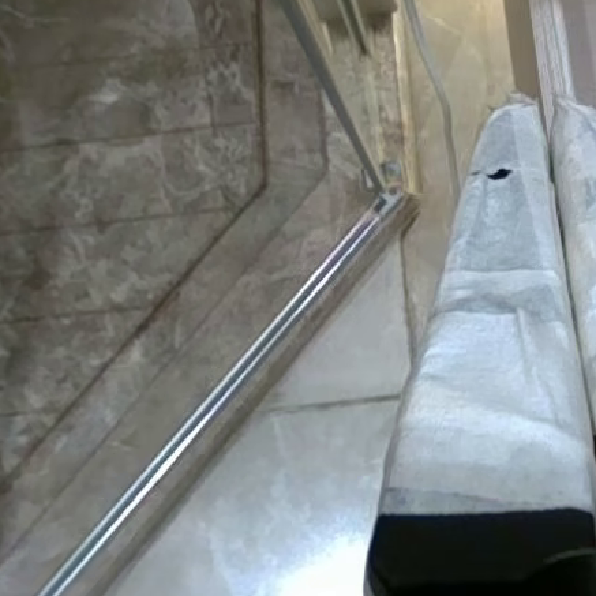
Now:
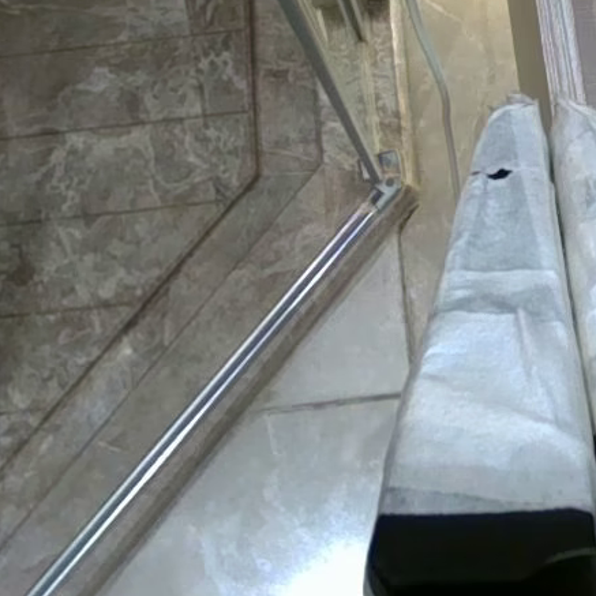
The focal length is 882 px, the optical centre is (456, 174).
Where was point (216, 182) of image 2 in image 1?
[224, 190]
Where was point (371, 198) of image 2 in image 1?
[375, 206]
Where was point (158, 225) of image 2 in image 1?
[169, 232]
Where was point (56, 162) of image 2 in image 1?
[70, 171]
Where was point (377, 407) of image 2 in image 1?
[380, 407]
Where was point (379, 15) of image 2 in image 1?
[383, 29]
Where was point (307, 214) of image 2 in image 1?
[313, 221]
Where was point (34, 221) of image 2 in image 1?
[49, 228]
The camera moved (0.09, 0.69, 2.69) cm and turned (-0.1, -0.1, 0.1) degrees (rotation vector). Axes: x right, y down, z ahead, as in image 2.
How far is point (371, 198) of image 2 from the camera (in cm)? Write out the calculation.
Same point in image 1: (375, 206)
Lens distortion: small
Corrected for the turn = (375, 206) rotated by (0.1, 0.1, -0.1) degrees = (377, 205)
Shift in y = 205 - 198 = 7 px, too small to triangulate
Depth ≈ 72.2 cm
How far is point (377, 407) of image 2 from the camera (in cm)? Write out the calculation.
Same point in image 1: (380, 407)
Lens distortion: small
Corrected for the turn = (380, 407) rotated by (0.1, 0.1, -0.1) degrees = (382, 405)
Shift in x = 382 - 377 = 5 px, too small to triangulate
Depth ≈ 70.4 cm
